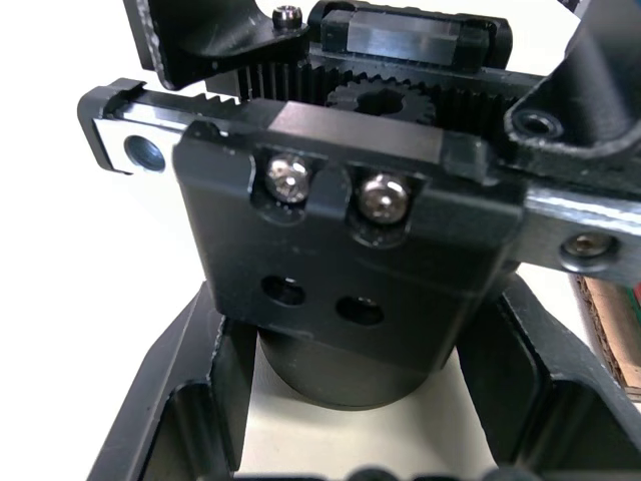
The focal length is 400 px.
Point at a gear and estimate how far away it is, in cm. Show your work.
Location: (388, 99)
Edge pixels: (335, 89), (434, 106)
Size in the image = sqrt((434 - 335)^2 + (106 - 89)^2) = 100 px
True size: about 1.5 cm
Distance = focal length * true size / size in the image = 400 * 1.5 / 100 = 6.0 cm
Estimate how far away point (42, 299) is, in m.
0.103
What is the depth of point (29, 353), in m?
0.093
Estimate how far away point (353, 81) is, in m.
0.067
